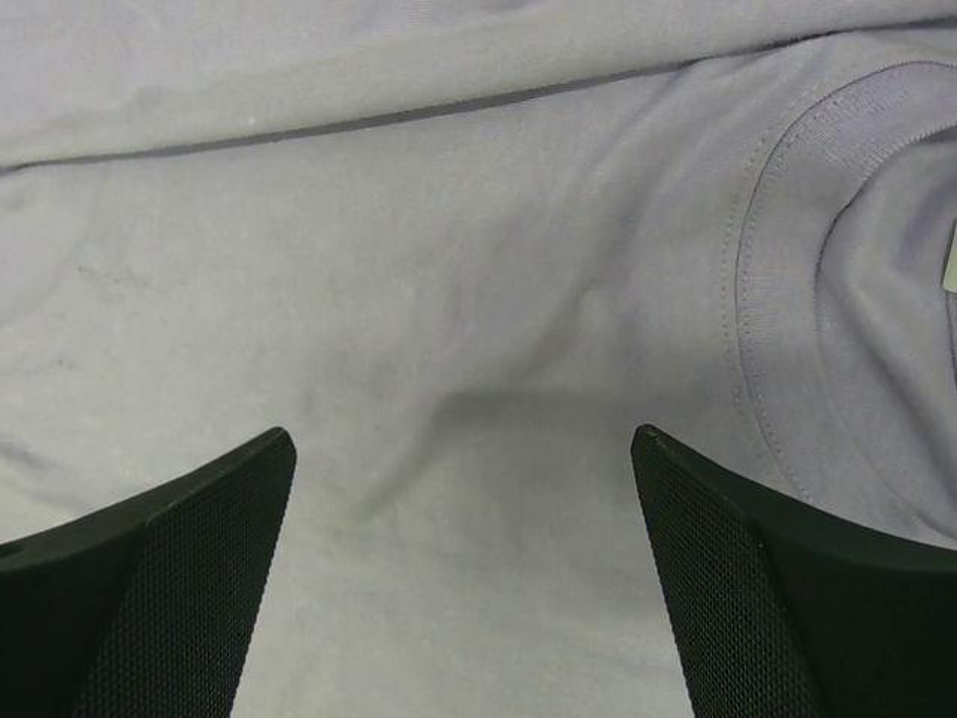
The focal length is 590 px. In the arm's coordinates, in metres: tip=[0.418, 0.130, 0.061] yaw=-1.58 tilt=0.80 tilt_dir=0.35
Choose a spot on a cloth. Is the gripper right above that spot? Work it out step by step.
Cloth: pixel (464, 292)
Where the gripper would land: (510, 406)
Offset right in the picture ≈ -0.014 m
Offset up in the picture ≈ 0.037 m
Picture right, in the arm's axes = (cos(yaw), sin(yaw)) = (cos(-1.58), sin(-1.58)) = (-0.009, -1.000)
Picture up, in the arm's axes = (-sin(yaw), cos(yaw)) = (1.000, -0.009)
Move = offset right · picture right + offset up · picture up = -0.014 · (-0.009, -1.000) + 0.037 · (1.000, -0.009) = (0.037, 0.014) m
Goal = tip + move = (0.418, 0.130) + (0.037, 0.014) = (0.455, 0.144) m
Length of the move = √(0.037² + 0.014²) = 0.040 m
Lined up (within 0.02 m)? 0.040 ≥ 0.02, so no
